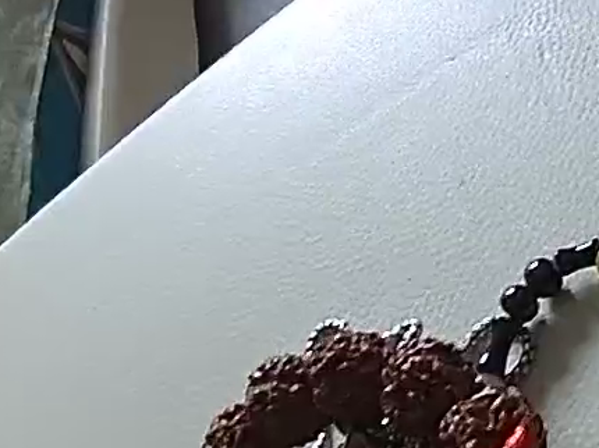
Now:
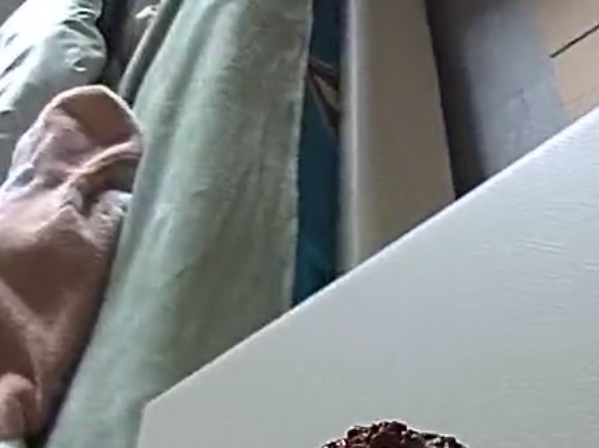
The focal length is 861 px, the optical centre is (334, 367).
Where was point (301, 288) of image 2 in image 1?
hidden
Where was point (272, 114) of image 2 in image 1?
[10, 79]
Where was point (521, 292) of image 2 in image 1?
[166, 220]
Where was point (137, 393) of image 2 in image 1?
out of view
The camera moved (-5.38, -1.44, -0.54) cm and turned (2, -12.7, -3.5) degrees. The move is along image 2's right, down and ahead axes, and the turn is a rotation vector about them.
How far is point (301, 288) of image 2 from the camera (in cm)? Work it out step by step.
Match in image 1: hidden, so can't triangulate
Depth by eye ≈ 64.9 cm
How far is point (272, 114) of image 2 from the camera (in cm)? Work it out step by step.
Match in image 1: (10, 79)
Lens distortion: too large to triangulate
Depth by eye ≈ 73.9 cm
